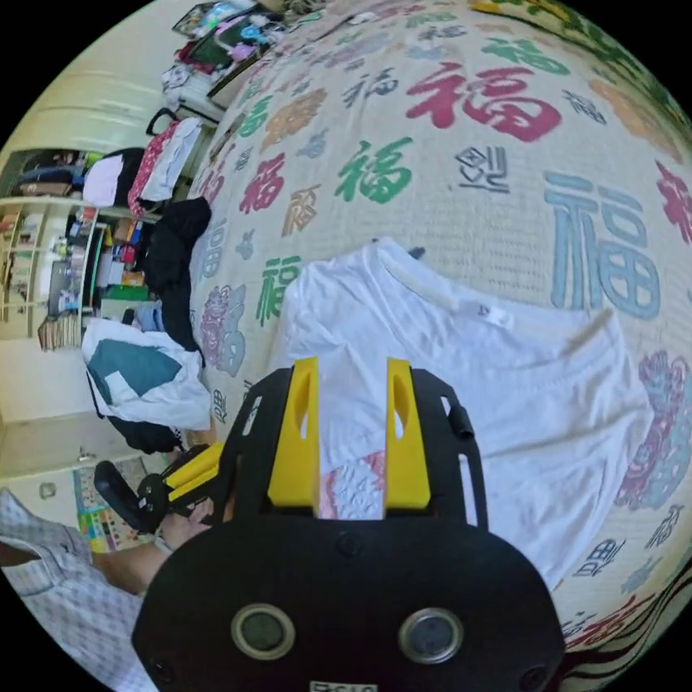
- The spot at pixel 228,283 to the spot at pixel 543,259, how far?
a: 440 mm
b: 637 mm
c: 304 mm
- a
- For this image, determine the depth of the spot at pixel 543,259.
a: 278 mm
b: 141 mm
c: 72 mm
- b
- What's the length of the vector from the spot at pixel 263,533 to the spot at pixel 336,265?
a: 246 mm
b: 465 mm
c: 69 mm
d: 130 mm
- a
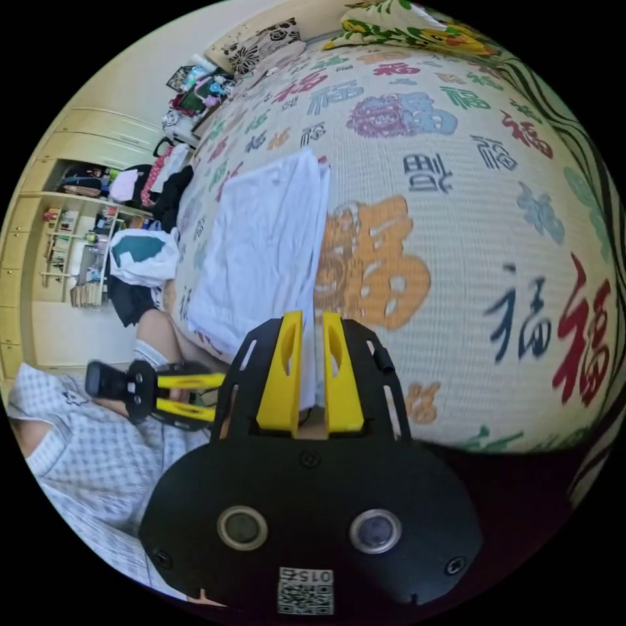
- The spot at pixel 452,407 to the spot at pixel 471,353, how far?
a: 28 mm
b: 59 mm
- b
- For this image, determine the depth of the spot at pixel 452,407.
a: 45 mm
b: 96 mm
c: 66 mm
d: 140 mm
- d
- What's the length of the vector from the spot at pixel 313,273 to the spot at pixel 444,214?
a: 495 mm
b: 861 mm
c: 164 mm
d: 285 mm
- c
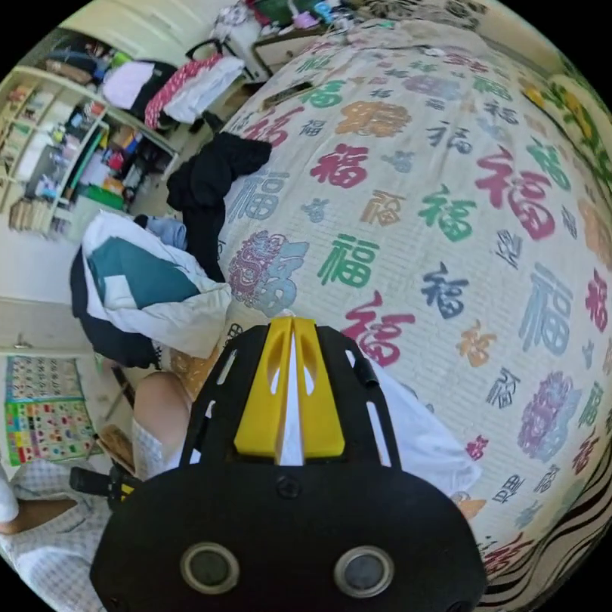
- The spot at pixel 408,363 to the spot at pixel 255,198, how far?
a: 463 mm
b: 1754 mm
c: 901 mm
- a
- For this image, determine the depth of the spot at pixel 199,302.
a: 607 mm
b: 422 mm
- b
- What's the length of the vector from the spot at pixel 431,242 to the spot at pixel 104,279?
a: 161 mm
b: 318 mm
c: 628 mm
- c
